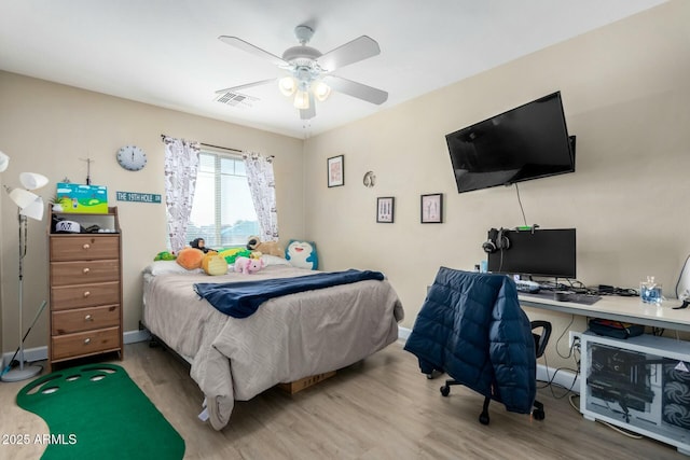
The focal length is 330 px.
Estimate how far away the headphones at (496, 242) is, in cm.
262.9
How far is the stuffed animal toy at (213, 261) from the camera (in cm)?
342.6
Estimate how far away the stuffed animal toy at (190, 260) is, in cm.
344.3
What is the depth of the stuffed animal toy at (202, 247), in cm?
371.5
